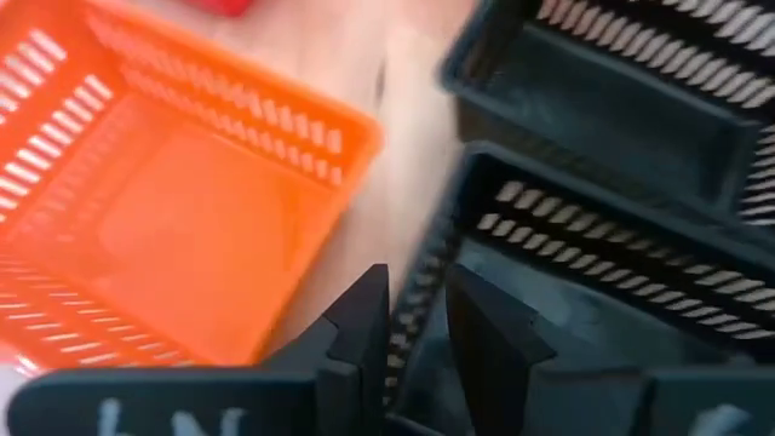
**left/right distance from the fingertips to the orange basket at (183, 206)**
left: 10.8 cm

**How deep is the orange basket at (183, 206) relative to the fingertips, in the gripper's pointing direction?**
8.0 cm

